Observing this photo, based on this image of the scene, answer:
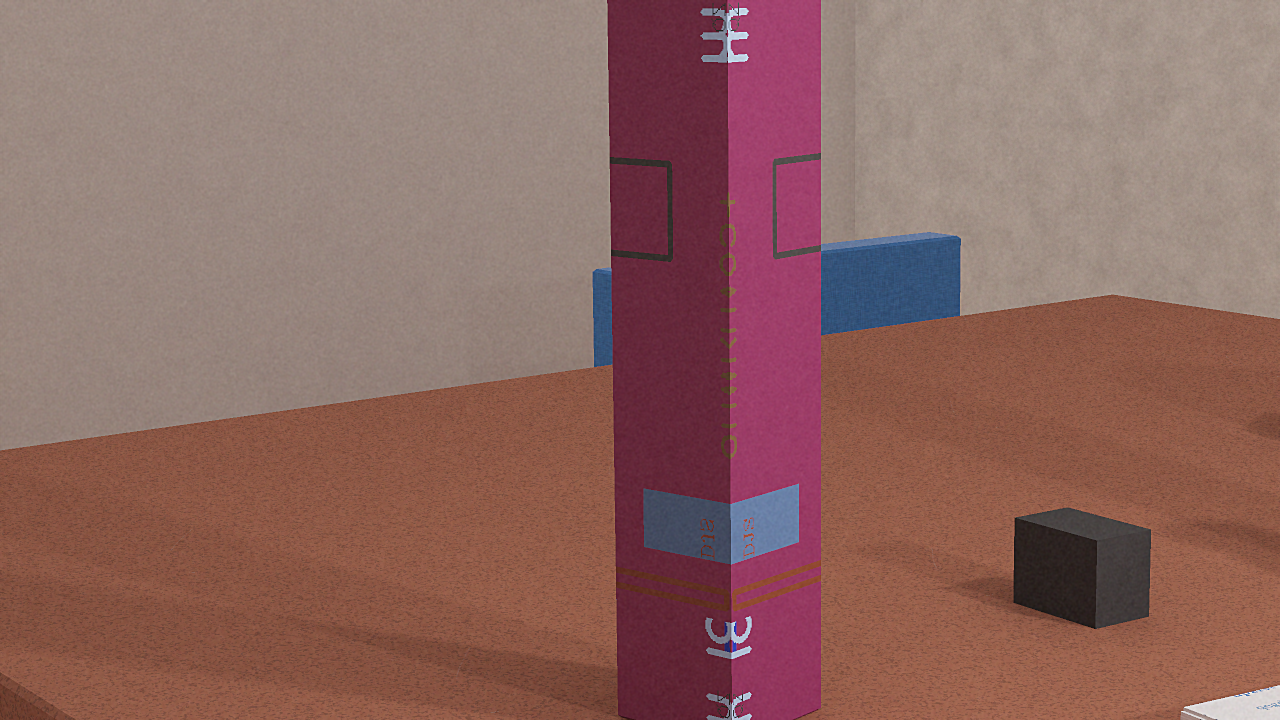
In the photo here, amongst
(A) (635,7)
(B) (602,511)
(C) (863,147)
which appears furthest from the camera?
(C) (863,147)

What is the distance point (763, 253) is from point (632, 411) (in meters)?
0.058

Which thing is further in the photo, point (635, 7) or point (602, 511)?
point (602, 511)

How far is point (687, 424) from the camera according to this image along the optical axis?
0.634 metres

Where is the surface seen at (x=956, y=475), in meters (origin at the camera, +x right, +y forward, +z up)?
(0.128, 0.961, -0.047)

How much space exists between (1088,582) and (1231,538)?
0.431 feet

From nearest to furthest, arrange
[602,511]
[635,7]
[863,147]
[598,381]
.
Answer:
[635,7] < [602,511] < [598,381] < [863,147]

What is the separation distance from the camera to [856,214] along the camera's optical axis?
4787 millimetres

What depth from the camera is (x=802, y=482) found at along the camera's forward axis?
2.140 ft

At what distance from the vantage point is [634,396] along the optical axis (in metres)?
0.645

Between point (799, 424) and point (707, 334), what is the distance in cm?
4.2

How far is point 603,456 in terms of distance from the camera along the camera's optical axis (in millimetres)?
1006

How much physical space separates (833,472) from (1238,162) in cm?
322.9

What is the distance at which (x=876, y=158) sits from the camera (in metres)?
4.723

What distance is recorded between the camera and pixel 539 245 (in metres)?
4.308

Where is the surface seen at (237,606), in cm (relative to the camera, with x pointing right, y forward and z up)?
(-13.3, 78.4, -8.1)

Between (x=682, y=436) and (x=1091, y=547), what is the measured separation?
0.173 metres

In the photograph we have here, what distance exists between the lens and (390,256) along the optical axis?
13.487 feet

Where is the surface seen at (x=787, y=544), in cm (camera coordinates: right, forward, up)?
(4.0, 65.0, -5.1)

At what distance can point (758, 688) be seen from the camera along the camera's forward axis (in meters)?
0.646

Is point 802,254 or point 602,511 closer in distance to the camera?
point 802,254

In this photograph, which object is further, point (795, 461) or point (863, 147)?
point (863, 147)

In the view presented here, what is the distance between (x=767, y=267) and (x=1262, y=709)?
0.177m
